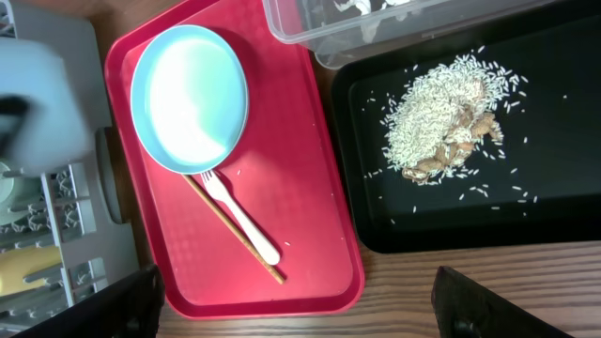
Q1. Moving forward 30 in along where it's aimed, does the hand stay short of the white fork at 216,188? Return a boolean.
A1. false

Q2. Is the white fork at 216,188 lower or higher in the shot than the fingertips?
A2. higher

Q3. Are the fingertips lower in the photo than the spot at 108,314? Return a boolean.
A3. false

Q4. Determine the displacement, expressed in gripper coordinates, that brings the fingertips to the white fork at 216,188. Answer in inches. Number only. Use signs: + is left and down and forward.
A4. 4.2, 4.6, 10.8

